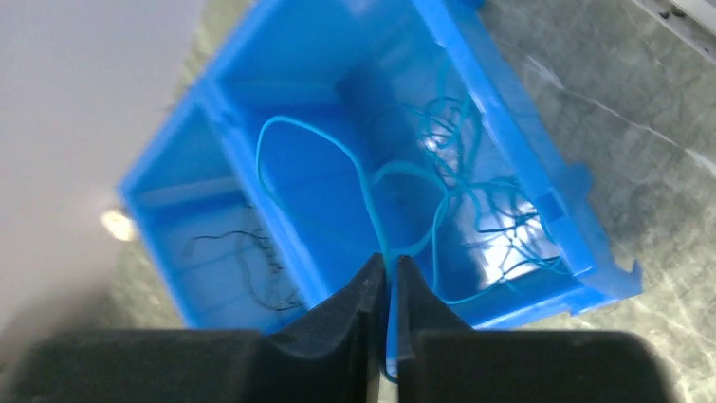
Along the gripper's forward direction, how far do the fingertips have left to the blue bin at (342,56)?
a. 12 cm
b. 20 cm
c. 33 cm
b
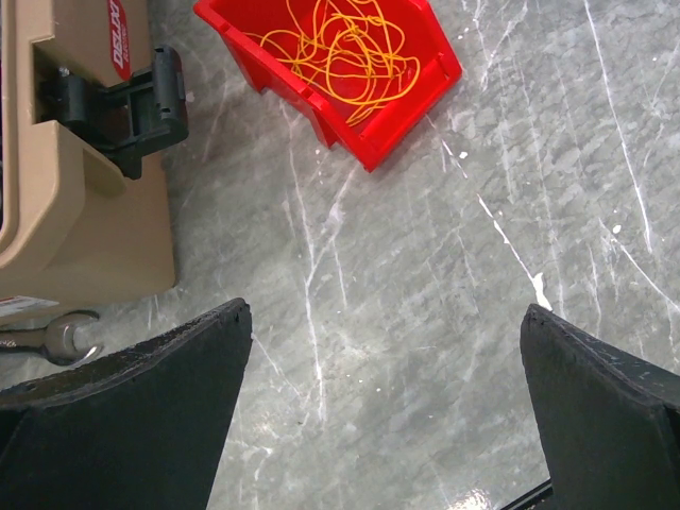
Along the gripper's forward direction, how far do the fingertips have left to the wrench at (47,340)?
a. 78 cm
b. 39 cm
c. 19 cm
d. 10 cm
d
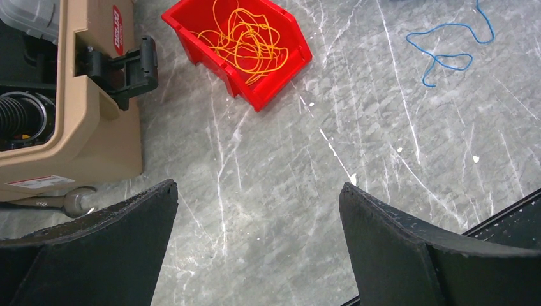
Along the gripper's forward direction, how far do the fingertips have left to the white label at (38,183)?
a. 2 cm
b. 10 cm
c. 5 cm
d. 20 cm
b
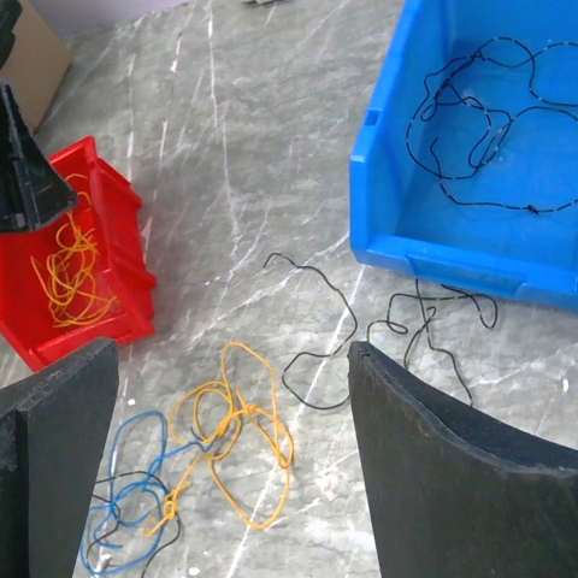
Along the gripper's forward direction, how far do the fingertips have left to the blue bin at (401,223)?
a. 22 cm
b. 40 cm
a
